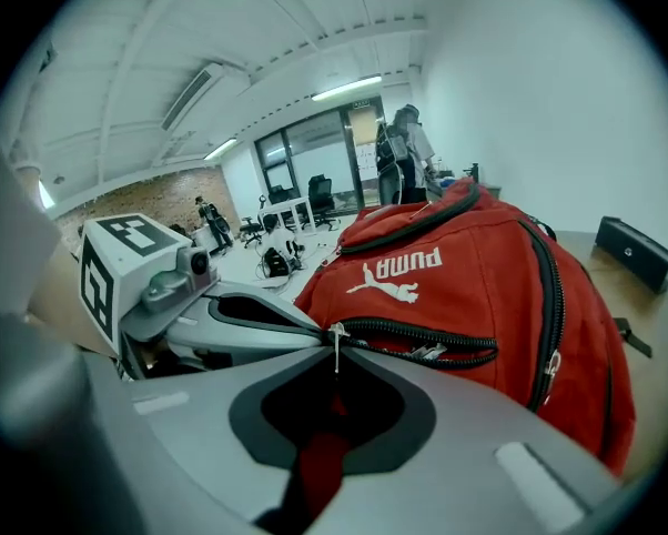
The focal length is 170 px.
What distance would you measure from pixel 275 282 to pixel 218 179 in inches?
182.01

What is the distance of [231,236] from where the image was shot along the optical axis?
404.3 cm

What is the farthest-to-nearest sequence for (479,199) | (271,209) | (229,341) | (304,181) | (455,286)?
(304,181) > (271,209) > (479,199) > (455,286) > (229,341)

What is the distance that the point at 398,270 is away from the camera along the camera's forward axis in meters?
0.151

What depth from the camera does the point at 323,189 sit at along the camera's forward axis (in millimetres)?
3377

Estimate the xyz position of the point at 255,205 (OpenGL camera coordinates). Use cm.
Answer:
(-226.6, 177.0, -444.7)

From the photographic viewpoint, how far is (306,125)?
331.0cm

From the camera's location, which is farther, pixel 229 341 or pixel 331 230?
pixel 331 230

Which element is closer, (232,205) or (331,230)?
(331,230)

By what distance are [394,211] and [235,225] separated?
17.883 ft

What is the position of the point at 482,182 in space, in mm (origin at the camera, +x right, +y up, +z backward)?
(1356, 785, -1121)

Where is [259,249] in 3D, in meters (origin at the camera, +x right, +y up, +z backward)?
(-1.485, 0.361, -3.164)

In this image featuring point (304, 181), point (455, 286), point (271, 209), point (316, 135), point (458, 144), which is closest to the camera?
point (455, 286)

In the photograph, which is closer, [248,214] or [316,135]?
[316,135]

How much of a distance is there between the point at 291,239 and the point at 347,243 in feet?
6.392

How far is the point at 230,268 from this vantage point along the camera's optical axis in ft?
8.850

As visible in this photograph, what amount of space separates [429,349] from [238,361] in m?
0.126

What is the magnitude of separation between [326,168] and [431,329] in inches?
171.21

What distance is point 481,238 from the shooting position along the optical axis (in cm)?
11.5

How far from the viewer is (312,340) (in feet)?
0.348

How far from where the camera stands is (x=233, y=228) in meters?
4.537

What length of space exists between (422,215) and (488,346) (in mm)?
153

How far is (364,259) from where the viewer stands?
0.216 metres
